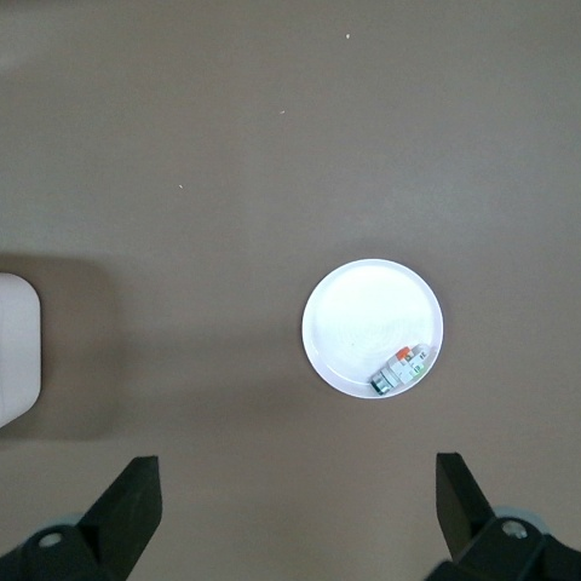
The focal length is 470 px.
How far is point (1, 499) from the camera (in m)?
0.664
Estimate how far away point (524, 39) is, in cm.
59.8
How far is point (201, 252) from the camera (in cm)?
63.1
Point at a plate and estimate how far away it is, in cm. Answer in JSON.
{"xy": [370, 309], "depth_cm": 62.6}
